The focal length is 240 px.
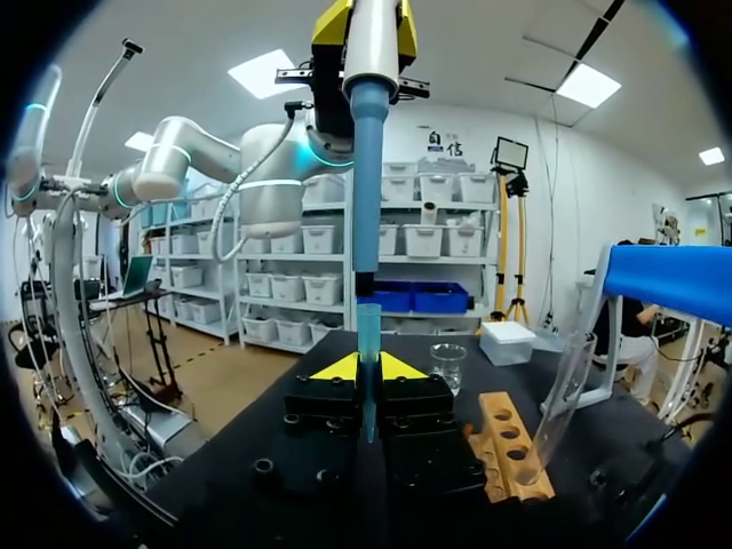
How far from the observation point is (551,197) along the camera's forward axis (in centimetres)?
197.4

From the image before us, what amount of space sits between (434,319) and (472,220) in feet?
3.10

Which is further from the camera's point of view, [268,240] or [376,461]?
[268,240]

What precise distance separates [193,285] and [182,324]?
647mm

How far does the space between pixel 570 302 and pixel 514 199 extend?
1.33 metres

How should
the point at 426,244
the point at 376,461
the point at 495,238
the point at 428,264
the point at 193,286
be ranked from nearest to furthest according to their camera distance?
the point at 376,461 → the point at 426,244 → the point at 495,238 → the point at 428,264 → the point at 193,286

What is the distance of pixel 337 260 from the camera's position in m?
1.92

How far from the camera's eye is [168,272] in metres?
2.38

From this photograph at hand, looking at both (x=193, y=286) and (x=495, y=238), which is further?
(x=193, y=286)

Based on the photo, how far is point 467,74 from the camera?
1566mm

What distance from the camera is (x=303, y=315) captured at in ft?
7.30

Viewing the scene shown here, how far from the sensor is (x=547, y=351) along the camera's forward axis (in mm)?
463

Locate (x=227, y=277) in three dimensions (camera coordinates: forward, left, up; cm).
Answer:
(256.3, 174.9, -12.0)

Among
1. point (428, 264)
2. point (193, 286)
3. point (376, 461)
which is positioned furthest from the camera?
point (193, 286)

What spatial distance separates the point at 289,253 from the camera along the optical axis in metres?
2.05

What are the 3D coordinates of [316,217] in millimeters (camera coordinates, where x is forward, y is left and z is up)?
(2388, 558, 506)

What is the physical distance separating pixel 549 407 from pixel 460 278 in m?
2.28

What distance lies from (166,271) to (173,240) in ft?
1.47

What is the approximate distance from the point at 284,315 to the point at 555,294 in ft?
9.43

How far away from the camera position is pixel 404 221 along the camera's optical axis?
220.8 cm

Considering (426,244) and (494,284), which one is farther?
(494,284)

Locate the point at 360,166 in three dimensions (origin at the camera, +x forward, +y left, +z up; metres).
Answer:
(0.090, 0.004, 0.040)

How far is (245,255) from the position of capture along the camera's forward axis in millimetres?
2072
